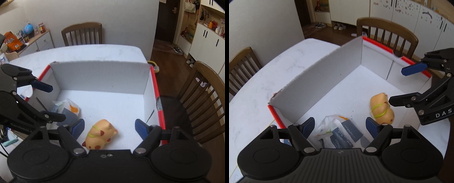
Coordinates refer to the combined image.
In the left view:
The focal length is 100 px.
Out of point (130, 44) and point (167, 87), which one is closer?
point (130, 44)

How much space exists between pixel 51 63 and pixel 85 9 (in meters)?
1.00

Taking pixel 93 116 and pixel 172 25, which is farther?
pixel 172 25

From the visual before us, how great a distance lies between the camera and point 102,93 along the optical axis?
314 mm

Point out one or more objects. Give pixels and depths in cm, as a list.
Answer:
- white cardboard box [101, 76]: 27.3 cm
- soft orange toy animal [100, 134]: 18.7 cm

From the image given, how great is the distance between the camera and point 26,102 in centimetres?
11.3

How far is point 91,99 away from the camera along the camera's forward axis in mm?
302

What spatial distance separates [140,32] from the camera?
3.275 ft

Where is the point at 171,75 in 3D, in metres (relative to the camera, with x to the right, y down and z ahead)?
(1.023, -0.343, 1.516)

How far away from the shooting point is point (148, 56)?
1.24 meters

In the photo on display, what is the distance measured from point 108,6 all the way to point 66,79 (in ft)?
3.29

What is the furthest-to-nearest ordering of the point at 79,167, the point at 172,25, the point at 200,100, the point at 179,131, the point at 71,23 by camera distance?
the point at 172,25 > the point at 200,100 > the point at 71,23 > the point at 179,131 > the point at 79,167

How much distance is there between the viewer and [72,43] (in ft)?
3.46

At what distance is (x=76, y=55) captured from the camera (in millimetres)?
477

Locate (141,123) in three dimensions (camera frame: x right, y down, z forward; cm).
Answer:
(3.8, 3.4, 12.2)

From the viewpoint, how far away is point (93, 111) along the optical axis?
0.911 feet

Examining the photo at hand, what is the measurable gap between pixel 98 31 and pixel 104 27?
3.44 inches

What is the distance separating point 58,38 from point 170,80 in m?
1.74
